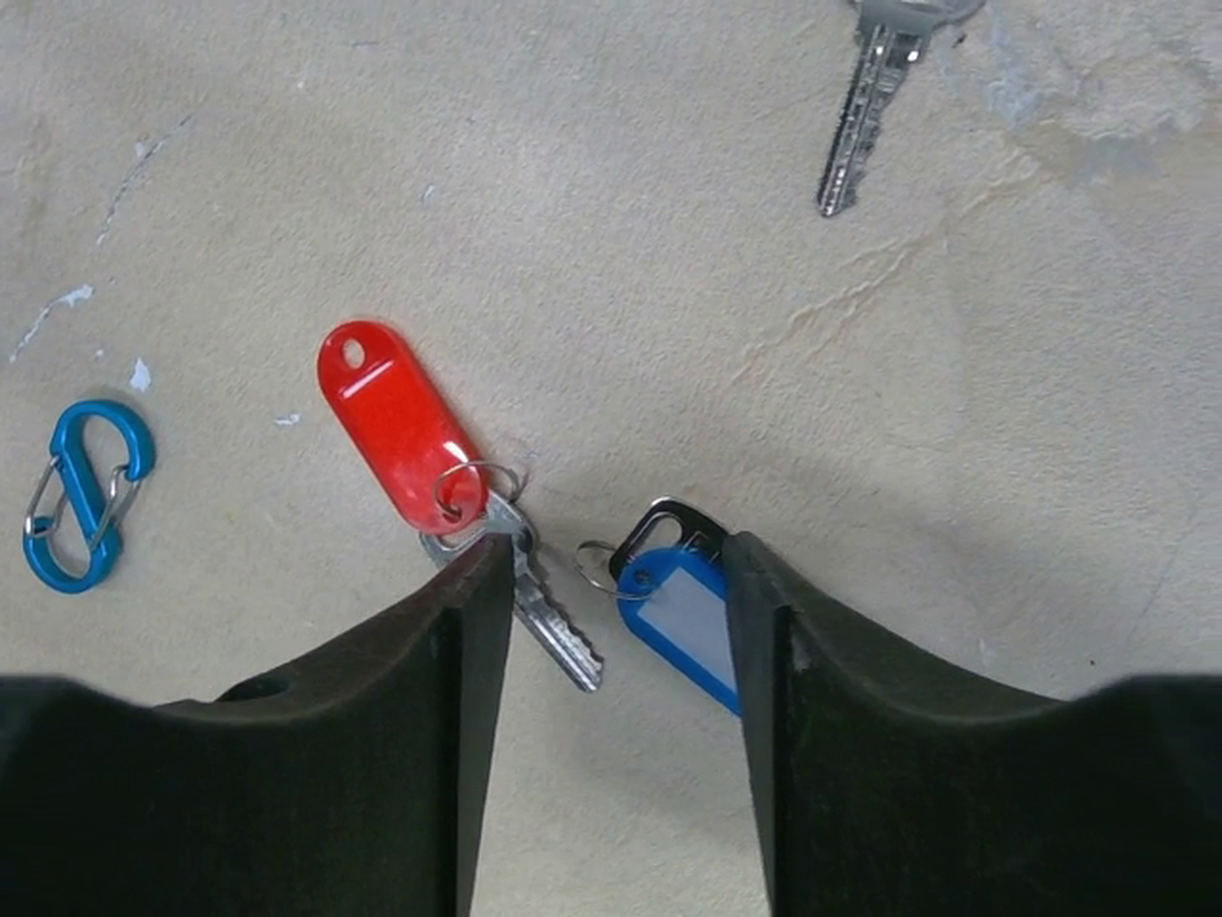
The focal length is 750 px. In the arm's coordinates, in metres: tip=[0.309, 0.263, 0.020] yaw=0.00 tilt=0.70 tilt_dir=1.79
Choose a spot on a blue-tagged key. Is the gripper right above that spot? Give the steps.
Blue-tagged key: pixel (676, 616)
Where the gripper would land: (624, 537)
Error right in the picture ≈ 0.011 m
Error up in the picture ≈ -0.016 m
Picture right, in the arm's axes = (cos(yaw), sin(yaw)) = (cos(0.00), sin(0.00)) = (1.000, 0.000)
Picture up, in the arm's axes = (-sin(yaw), cos(yaw)) = (0.000, 1.000)
Move = error right × picture right + error up × picture up = 0.011 × (1.000, 0.000) + (-0.016) × (0.000, 1.000) = (0.011, -0.016) m
New position = tip + move = (0.309, 0.263) + (0.011, -0.016) = (0.320, 0.247) m
Length of the move = √(0.011² + (-0.016)²) = 0.019 m
Lined up (within 0.02 m)? 0.019 < 0.02, so yes
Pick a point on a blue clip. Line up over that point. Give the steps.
Blue clip: pixel (100, 511)
Where the gripper would land: (624, 537)
Error right in the picture ≈ -0.125 m
Error up in the picture ≈ 0.002 m
Picture right, in the arm's axes = (cos(yaw), sin(yaw)) = (cos(0.00), sin(0.00)) = (1.000, 0.000)
Picture up, in the arm's axes = (-sin(yaw), cos(yaw)) = (0.000, 1.000)
Move = error right × picture right + error up × picture up = -0.125 × (1.000, 0.000) + 0.002 × (0.000, 1.000) = (-0.125, 0.002) m
New position = tip + move = (0.309, 0.263) + (-0.125, 0.002) = (0.184, 0.265) m
Length of the move = √((-0.125)² + 0.002²) = 0.125 m
Lined up before the move (within 0.02 m)? 0.125 ≥ 0.02, so no
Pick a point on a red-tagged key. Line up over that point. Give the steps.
Red-tagged key: pixel (384, 400)
Where the gripper would land: (624, 537)
Error right in the picture ≈ -0.050 m
Error up in the picture ≈ 0.029 m
Picture right, in the arm's axes = (cos(yaw), sin(yaw)) = (cos(0.00), sin(0.00)) = (1.000, 0.000)
Picture up, in the arm's axes = (-sin(yaw), cos(yaw)) = (0.000, 1.000)
Move = error right × picture right + error up × picture up = -0.050 × (1.000, 0.000) + 0.029 × (0.000, 1.000) = (-0.050, 0.029) m
New position = tip + move = (0.309, 0.263) + (-0.050, 0.029) = (0.259, 0.292) m
Length of the move = √((-0.050)² + 0.029²) = 0.058 m
Lined up before the move (within 0.02 m)? 0.058 ≥ 0.02, so no
